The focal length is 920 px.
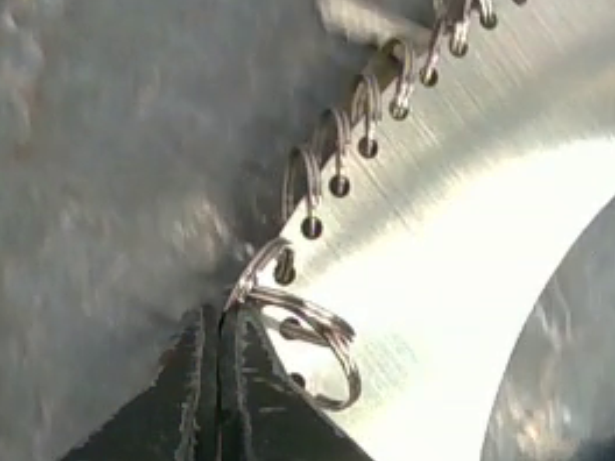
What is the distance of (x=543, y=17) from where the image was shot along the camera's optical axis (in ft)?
0.670

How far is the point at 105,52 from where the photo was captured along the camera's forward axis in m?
0.182

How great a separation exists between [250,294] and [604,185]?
0.088 metres

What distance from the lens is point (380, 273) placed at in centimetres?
18.7

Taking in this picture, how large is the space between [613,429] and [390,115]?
8.5 centimetres

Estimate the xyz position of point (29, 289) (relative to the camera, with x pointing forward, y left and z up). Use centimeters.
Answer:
(17.3, 5.4, -1.1)

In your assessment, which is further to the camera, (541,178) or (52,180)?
(541,178)

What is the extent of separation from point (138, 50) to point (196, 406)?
101 millimetres

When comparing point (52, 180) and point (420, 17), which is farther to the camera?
point (420, 17)

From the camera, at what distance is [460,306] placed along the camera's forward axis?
194 mm

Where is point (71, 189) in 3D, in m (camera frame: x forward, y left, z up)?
(0.177, 0.047, 0.008)

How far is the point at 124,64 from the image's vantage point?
0.183m

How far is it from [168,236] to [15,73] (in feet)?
0.146

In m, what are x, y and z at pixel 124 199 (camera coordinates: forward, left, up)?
(0.180, 0.037, 0.006)

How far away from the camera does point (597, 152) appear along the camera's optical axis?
0.208 metres

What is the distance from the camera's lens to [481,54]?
198mm

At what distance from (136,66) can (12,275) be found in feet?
0.160

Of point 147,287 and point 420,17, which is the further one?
point 420,17

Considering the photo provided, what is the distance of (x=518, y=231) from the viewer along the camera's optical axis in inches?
7.90

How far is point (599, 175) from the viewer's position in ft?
0.684

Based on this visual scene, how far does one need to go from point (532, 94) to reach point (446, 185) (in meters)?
0.030
